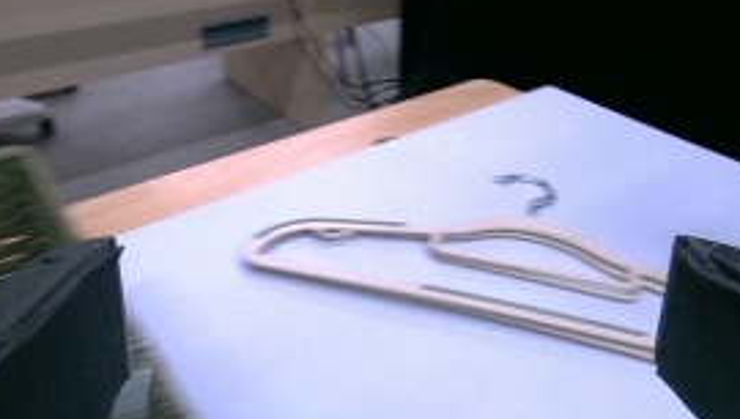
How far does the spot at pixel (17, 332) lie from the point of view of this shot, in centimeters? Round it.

Depth: 7 centimeters.

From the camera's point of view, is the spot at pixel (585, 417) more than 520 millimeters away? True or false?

False.

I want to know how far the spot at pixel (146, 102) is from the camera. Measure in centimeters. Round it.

Close to 207 centimeters.

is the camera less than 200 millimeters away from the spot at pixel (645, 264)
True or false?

False.

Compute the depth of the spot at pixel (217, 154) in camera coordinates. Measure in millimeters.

That's 1794 millimeters.

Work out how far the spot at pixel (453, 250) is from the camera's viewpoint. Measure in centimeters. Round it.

It's roughly 47 centimeters from the lens.

